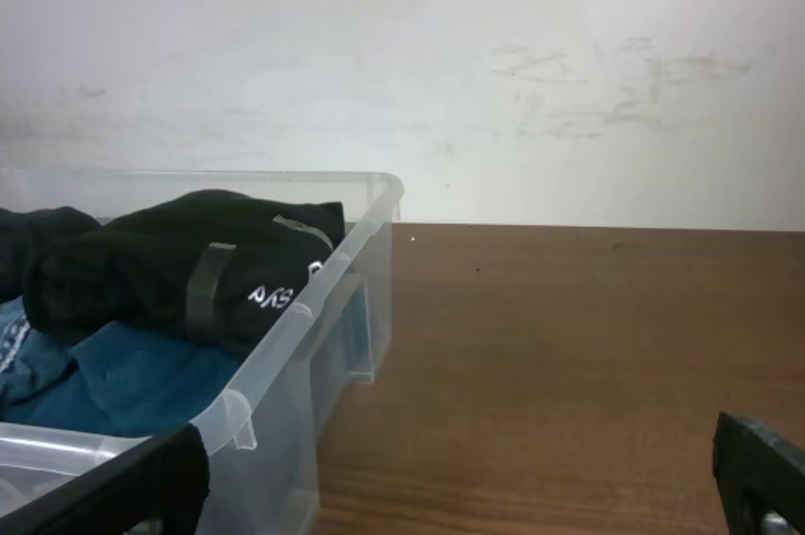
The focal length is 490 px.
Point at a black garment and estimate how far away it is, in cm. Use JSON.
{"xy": [108, 277], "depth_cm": 23.2}
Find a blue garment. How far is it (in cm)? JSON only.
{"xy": [14, 360], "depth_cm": 24.1}
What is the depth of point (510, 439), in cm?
32.3
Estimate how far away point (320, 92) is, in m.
0.588
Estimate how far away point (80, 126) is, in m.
0.647
